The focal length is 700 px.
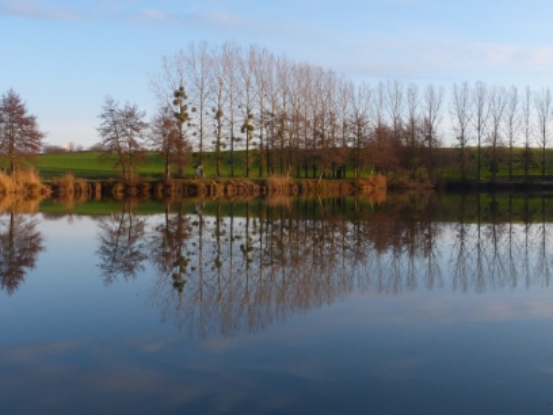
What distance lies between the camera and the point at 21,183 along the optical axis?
134 ft

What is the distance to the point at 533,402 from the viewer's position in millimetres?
5863

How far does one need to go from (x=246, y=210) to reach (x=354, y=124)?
3168 cm

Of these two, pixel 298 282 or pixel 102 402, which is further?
pixel 298 282

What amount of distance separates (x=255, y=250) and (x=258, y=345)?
8.02 m

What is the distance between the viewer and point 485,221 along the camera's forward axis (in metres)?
24.1

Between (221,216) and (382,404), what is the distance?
20.7 m

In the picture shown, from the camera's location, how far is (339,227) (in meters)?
21.5

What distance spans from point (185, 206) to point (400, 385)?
2694cm

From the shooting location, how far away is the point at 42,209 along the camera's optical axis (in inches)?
1180

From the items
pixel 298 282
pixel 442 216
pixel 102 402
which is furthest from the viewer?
pixel 442 216

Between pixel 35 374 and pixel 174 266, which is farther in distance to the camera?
pixel 174 266

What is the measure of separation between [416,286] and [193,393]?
5.83m

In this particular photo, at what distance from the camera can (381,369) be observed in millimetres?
6921

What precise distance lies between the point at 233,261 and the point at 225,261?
0.56 feet

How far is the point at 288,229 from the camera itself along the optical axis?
2051 cm

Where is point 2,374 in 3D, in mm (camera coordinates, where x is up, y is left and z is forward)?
(-1616, 2640, 7218)

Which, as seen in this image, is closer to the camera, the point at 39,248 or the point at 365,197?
the point at 39,248

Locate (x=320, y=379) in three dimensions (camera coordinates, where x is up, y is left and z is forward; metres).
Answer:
(-1.61, -0.42, 6.64)

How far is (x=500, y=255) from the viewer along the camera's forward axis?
15.1 m

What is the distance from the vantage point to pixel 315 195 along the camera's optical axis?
152 ft

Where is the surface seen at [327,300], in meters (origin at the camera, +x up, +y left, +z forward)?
(-1.36, -0.75, 10.28)

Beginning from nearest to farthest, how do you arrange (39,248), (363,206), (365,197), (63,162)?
(39,248), (363,206), (365,197), (63,162)
